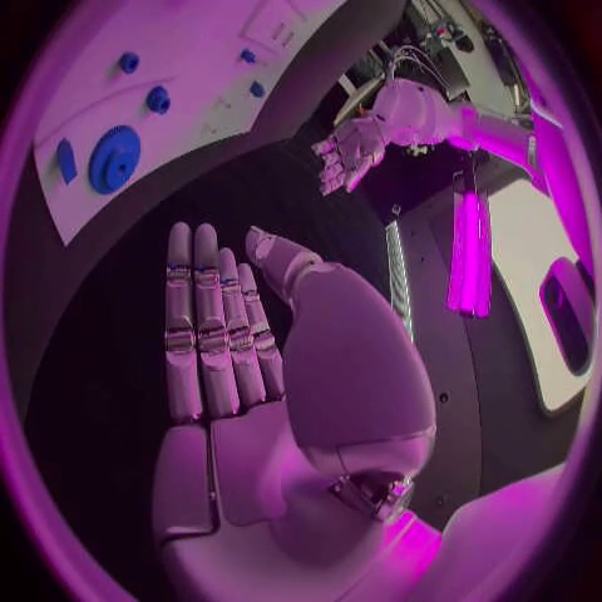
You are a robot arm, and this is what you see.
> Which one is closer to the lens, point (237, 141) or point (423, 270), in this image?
Point (237, 141).
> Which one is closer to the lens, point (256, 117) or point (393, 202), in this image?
Point (256, 117).
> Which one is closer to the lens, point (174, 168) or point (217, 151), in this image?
Point (174, 168).
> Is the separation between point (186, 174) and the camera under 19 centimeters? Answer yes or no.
No.
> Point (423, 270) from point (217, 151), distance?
About 217.5 centimeters.
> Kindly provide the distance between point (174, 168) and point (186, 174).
About 4.5 centimeters.
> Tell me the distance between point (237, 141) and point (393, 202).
About 272.7 centimeters.
